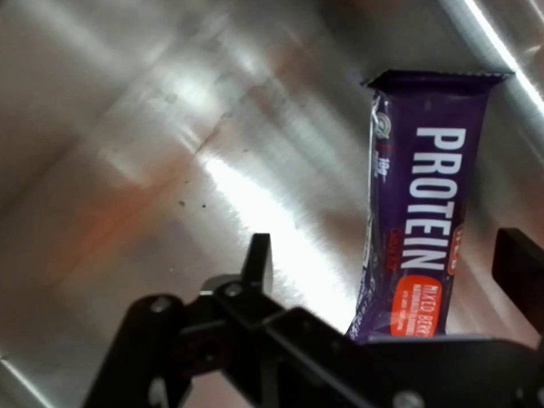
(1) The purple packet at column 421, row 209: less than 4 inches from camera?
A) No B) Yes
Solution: A
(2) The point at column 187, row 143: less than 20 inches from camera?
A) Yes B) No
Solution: A
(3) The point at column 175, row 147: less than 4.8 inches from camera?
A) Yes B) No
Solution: B
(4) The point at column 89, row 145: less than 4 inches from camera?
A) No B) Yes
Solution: A
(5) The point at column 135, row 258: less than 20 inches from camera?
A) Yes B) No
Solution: A
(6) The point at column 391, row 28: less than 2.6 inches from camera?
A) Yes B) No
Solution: B
